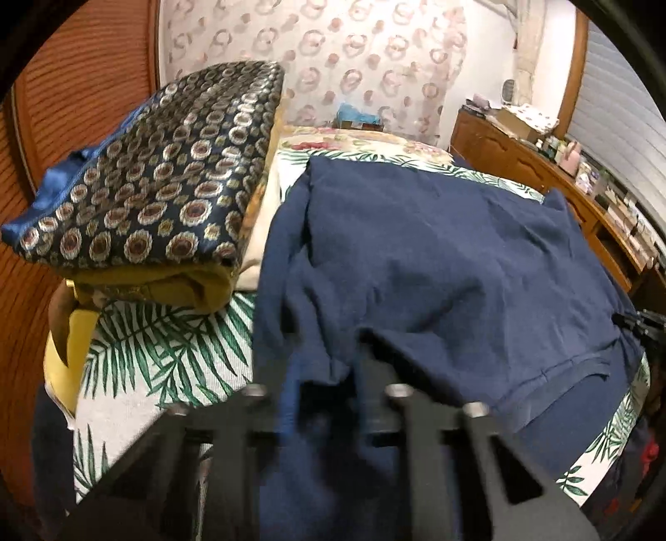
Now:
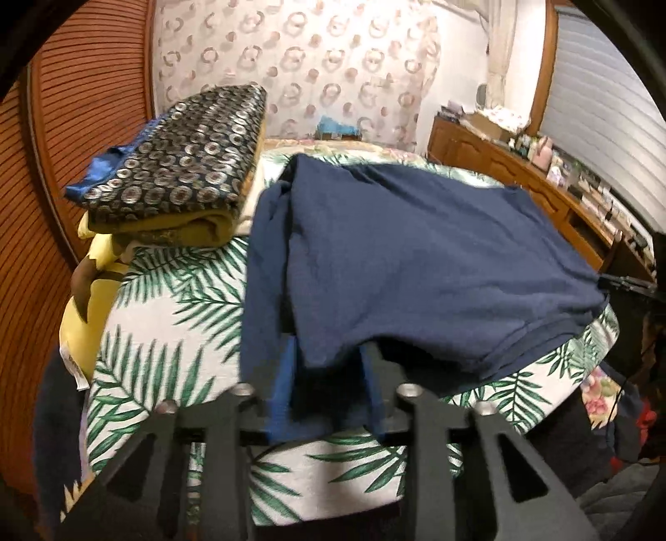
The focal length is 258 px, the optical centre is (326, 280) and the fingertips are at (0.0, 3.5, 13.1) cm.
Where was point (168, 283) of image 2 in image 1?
[142, 368]
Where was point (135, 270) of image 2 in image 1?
[101, 337]
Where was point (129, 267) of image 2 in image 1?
[97, 327]
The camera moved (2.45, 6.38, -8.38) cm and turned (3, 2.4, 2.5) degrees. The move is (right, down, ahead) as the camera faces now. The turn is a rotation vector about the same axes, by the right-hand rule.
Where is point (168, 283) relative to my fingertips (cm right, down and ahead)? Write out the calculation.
Match in image 1: (142, 368)
Lens distortion: too large to triangulate
Depth by eye ≈ 20.0 cm
Right of the camera ≈ -14.1 cm
Down from the camera ≈ 0.2 cm
From the fingertips = (right, down, depth) - fingertips = (-14.1, 0.2, 20.0) - (0.0, 3.5, 13.1) = (-14.1, -3.3, 6.9) cm
Would the fingertips close on that exact spot? no
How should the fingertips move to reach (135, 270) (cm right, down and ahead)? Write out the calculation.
Match in image 1: (101, 337)
Lens distortion: too large to triangulate
Depth by eye ≈ 20.3 cm
Right of the camera ≈ -18.8 cm
Down from the camera ≈ -1.0 cm
From the fingertips = (right, down, depth) - fingertips = (-18.8, -1.0, 20.3) - (0.0, 3.5, 13.1) = (-18.8, -4.5, 7.2) cm
Would the fingertips close on that exact spot? no
